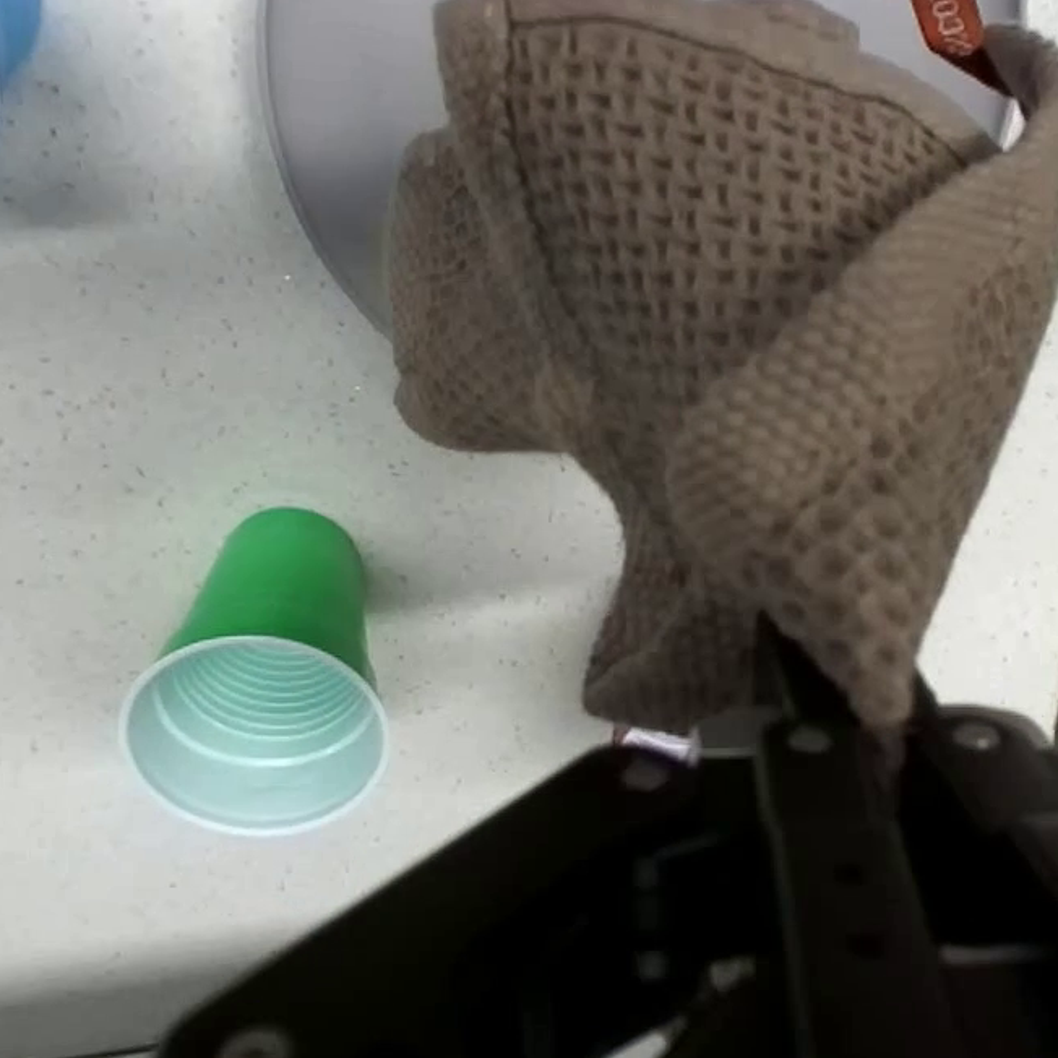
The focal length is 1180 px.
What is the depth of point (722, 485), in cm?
13.9
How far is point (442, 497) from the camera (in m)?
0.51
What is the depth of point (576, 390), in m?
0.17
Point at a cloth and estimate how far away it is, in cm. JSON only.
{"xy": [726, 244], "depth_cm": 15.2}
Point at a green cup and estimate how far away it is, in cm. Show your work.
Position in the image: (250, 726)
Edges: (184, 621), (386, 750)
Span in pixels = √((386 - 184)² + (750 - 621)²) = 240 px
Real span ≈ 8.7 cm
Distance from the camera = focal length × real span / span in pixels = 1180 × 8.7 / 240 = 42.8 cm
